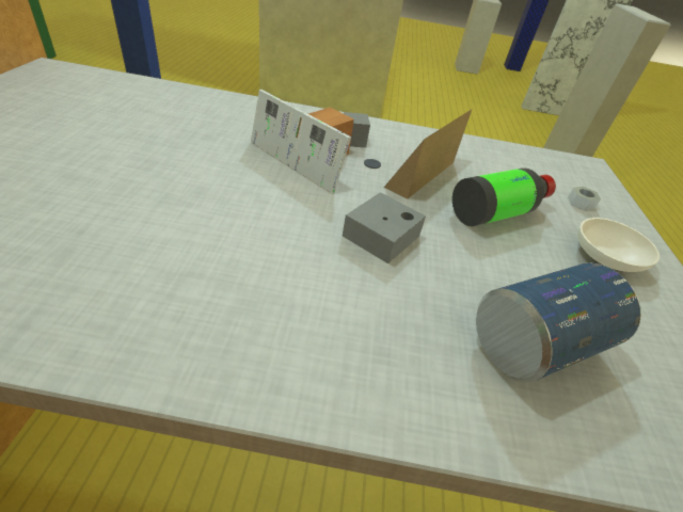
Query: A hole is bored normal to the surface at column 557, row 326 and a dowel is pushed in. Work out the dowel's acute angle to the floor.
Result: 56°.
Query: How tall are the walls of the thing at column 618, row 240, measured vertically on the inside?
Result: 2.4cm.
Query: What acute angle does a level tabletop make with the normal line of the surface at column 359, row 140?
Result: 0°.
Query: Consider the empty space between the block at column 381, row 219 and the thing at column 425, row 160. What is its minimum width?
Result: 5.4cm.
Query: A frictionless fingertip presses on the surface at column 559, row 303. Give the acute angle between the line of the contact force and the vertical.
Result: 10°.
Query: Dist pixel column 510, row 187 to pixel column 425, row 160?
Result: 10.4cm.
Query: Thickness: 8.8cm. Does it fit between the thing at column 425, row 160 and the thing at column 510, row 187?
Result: No.
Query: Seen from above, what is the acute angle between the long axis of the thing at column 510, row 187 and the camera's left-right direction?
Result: 27°.
